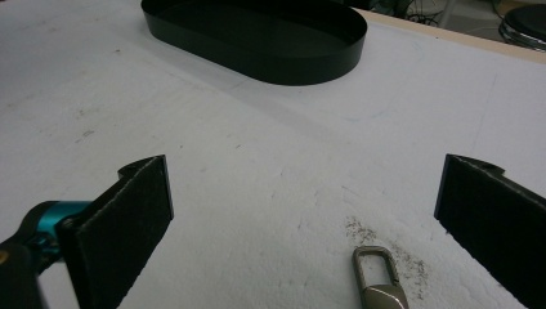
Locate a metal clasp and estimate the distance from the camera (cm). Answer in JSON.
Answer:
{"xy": [379, 281], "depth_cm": 14.7}

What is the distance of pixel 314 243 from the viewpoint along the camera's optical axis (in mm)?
162

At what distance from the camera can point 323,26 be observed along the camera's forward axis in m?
0.351

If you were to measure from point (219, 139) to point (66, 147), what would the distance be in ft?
0.396

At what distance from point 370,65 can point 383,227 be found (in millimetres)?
192

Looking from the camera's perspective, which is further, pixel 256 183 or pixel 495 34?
pixel 495 34

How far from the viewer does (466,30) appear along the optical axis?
1.751 m

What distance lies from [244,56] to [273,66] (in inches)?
1.28

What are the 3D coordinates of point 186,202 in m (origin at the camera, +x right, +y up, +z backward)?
(-0.056, -0.032, -0.182)

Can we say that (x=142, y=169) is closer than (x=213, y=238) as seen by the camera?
Yes

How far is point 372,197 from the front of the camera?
0.598ft

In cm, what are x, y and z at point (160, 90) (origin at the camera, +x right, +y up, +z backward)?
(-10.8, 6.1, -26.9)

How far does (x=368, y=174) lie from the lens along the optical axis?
196 mm

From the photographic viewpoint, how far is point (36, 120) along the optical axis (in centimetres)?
24.2

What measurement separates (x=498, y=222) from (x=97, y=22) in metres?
0.483

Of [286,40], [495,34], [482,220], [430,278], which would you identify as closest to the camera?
[482,220]

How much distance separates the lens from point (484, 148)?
0.210 metres

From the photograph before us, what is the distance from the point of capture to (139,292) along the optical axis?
0.145 meters
